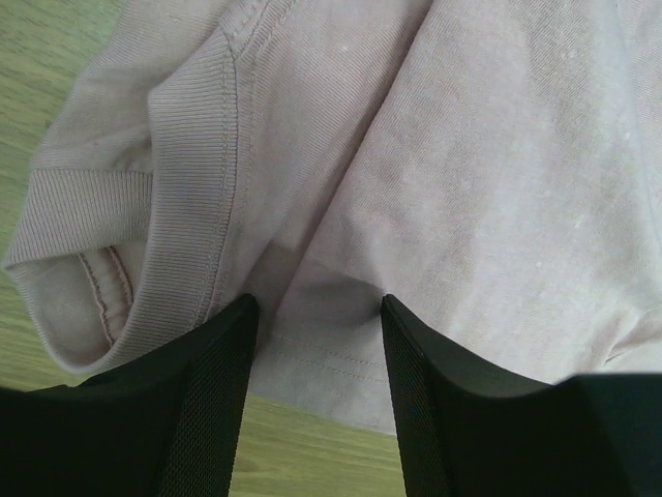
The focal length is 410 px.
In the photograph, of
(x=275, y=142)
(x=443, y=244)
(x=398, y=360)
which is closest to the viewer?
(x=398, y=360)

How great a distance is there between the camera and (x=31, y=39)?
4.31 inches

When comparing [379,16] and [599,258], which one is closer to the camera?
[379,16]

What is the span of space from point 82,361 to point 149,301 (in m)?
0.035

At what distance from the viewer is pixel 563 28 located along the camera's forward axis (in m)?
0.122

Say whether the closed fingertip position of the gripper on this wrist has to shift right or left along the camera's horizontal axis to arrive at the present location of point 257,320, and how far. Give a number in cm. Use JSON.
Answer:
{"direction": "left", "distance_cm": 2.1}

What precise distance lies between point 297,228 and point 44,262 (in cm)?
7.9

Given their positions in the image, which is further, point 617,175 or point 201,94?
point 617,175

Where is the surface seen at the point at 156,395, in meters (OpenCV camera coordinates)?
(-0.028, 0.022, 0.064)

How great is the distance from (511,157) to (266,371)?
0.120m

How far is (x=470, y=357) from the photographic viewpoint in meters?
0.088

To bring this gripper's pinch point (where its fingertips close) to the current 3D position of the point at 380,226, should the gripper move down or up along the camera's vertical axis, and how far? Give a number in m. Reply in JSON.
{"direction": "up", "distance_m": 0.026}

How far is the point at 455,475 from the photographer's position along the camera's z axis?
6.4 cm

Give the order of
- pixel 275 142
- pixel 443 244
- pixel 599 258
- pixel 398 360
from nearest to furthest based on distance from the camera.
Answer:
pixel 398 360 < pixel 275 142 < pixel 443 244 < pixel 599 258

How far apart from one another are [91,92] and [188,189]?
0.128ft

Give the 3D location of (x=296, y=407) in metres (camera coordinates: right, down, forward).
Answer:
(-0.016, 0.065, 0.171)

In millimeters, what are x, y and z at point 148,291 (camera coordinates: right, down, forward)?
(-56, 11, 122)

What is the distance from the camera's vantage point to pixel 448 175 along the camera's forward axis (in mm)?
137

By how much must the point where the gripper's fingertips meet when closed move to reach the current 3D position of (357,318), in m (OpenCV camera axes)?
(0.015, 0.008, 0.004)

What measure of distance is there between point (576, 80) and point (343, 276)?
0.100 meters

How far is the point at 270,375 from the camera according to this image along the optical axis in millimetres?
158

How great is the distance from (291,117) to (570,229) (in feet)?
0.389

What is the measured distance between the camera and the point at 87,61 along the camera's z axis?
11.4cm

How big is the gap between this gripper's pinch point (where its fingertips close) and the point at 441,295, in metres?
0.048

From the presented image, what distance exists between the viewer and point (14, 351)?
134 mm

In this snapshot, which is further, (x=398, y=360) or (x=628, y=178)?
(x=628, y=178)

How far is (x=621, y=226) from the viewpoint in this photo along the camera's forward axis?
0.528 feet
